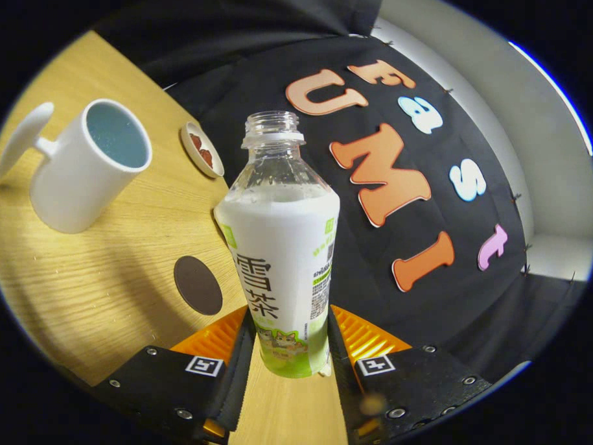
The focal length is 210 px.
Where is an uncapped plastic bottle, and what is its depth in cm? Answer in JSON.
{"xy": [281, 250], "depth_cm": 8.1}
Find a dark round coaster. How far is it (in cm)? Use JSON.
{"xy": [197, 285], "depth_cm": 26.3}
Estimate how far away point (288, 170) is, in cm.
8.7
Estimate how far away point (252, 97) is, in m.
0.71
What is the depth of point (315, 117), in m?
0.70
